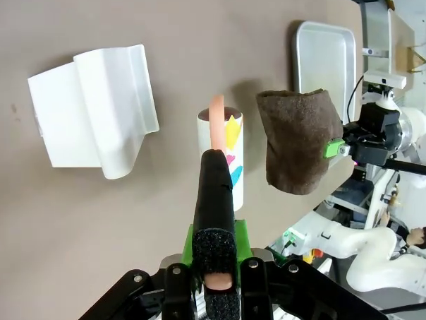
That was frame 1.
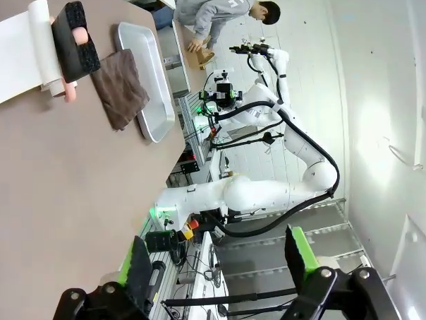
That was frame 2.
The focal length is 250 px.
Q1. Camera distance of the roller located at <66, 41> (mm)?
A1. The roller located at <66, 41> sits about 223 mm away.

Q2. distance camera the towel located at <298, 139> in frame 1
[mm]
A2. 332 mm from the camera.

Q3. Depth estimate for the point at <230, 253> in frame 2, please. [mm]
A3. Depth: 3852 mm.

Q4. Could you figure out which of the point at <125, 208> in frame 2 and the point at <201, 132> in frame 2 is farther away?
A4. The point at <201, 132> in frame 2 is further.

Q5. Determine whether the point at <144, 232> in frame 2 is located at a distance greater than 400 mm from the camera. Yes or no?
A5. Yes

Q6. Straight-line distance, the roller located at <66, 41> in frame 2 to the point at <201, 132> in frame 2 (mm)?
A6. I'd say 1940 mm.

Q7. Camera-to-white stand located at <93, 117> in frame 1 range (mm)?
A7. 188 mm from the camera.

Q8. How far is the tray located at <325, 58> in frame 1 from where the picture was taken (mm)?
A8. Looks like 543 mm.

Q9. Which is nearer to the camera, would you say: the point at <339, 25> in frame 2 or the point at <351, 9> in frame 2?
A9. The point at <351, 9> in frame 2 is in front.

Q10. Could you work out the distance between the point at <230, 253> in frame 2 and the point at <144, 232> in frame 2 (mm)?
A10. That's roughly 3262 mm.

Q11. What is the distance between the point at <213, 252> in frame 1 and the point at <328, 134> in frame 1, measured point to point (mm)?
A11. My estimate is 280 mm.

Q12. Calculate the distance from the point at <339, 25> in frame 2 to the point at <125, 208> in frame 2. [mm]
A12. I get 3591 mm.

